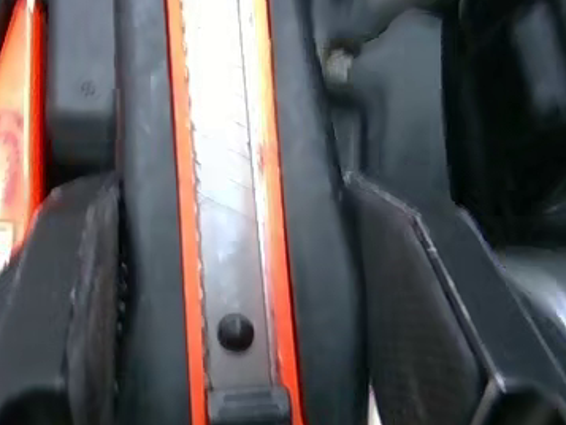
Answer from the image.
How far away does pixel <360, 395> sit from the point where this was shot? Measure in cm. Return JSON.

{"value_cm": 8.6}

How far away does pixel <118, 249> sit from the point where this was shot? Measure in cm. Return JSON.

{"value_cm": 8.5}

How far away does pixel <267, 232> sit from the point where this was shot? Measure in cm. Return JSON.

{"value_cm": 9.0}

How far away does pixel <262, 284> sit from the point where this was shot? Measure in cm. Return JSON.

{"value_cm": 8.7}

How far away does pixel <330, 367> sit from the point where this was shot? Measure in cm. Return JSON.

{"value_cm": 8.5}

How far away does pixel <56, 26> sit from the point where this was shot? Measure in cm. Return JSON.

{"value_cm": 11.4}

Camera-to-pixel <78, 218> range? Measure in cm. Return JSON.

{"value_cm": 7.5}

